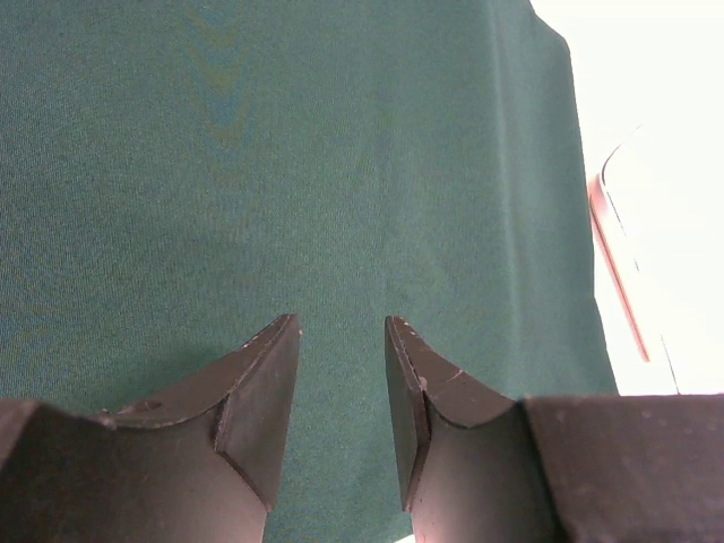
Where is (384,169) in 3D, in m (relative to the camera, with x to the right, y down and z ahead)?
(0.010, -0.059, 0.241)

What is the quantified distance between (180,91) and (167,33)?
2.4 cm

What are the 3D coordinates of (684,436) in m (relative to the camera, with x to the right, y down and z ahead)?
(0.024, 0.012, 0.033)

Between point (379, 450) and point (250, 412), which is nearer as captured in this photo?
point (250, 412)

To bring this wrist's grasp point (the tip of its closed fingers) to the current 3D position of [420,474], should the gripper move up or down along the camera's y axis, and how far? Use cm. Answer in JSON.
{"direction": "down", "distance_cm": 2.0}

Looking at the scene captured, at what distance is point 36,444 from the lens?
3.3 centimetres

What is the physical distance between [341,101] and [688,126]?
586 millimetres

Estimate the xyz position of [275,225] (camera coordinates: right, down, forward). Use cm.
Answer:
(-4.0, -2.3, 19.6)

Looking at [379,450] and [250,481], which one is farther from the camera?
[379,450]

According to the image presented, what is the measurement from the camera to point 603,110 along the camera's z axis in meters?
0.430

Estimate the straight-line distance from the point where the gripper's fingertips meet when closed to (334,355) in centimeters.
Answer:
5.9

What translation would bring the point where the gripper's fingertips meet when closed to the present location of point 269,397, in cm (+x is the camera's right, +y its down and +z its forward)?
(-1.6, 1.1, -4.8)

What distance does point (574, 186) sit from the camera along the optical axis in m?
0.371

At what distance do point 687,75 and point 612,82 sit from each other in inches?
10.80

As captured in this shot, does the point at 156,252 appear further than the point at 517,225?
No

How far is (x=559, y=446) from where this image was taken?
34mm

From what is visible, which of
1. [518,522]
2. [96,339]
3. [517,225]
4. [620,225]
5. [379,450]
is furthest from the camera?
[620,225]

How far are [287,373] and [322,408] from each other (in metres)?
0.076

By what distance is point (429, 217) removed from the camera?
25.7 centimetres

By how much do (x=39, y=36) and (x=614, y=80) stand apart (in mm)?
500

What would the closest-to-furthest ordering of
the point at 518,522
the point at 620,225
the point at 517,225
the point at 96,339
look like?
1. the point at 518,522
2. the point at 96,339
3. the point at 517,225
4. the point at 620,225

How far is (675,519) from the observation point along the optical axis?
0.096 ft

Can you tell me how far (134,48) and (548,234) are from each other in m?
0.288

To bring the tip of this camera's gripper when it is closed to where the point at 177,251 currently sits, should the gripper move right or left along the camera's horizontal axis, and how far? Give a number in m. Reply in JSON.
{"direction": "left", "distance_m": 0.066}

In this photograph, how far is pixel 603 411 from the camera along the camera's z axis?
34 mm

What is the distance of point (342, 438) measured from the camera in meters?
0.201

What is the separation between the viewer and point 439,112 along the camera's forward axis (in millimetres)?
276
